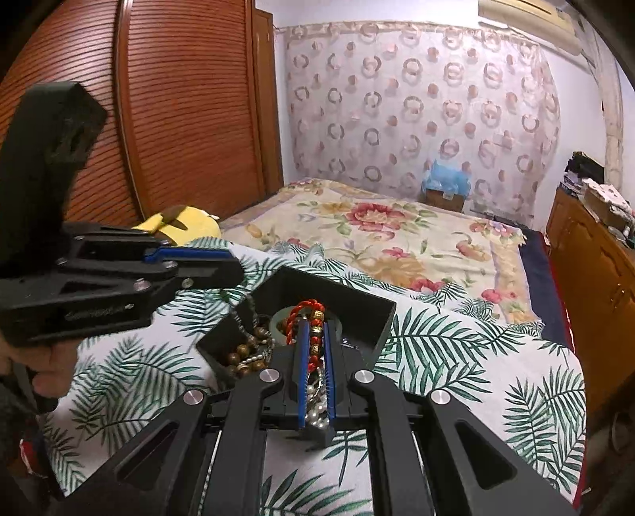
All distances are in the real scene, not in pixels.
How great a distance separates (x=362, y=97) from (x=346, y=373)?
2074 millimetres

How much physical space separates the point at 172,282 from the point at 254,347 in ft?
0.485

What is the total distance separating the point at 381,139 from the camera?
5.657ft

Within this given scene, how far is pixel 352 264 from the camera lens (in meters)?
0.804

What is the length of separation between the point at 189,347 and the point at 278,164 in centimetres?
220.9

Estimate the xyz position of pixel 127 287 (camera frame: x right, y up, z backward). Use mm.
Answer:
(-75, -8, -75)

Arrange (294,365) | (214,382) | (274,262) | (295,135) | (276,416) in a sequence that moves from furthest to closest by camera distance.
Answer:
(295,135)
(274,262)
(214,382)
(294,365)
(276,416)

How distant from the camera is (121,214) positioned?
2.210 feet

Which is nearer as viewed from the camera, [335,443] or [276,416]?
[276,416]

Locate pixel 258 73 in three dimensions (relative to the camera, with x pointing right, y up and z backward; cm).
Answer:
(-30.6, 102.5, -95.6)

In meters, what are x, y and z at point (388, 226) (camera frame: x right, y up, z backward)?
(0.317, 0.181, -1.029)

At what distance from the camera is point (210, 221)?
70.6 cm

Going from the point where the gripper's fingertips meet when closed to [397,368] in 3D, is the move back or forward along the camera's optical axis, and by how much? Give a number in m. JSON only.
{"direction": "forward", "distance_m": 0.083}

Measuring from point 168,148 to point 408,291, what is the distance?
1.004 m

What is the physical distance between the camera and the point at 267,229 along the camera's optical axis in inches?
38.42

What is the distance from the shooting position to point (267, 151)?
130.9cm

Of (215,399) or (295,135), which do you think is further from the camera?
(295,135)

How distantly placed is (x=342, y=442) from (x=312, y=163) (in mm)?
2268

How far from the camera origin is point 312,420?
0.130 metres

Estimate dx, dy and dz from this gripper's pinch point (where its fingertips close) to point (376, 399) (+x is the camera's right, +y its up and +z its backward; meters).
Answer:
(0.017, -0.004, 0.063)

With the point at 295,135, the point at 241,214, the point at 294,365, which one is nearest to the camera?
the point at 294,365

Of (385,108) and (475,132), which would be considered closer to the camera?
(475,132)

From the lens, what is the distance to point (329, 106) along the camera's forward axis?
1.736m

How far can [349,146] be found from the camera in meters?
1.879

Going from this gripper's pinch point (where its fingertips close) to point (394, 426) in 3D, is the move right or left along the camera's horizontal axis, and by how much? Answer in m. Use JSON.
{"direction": "right", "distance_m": 0.021}

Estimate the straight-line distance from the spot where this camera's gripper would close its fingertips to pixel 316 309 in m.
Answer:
0.015

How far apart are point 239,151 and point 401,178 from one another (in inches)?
52.05
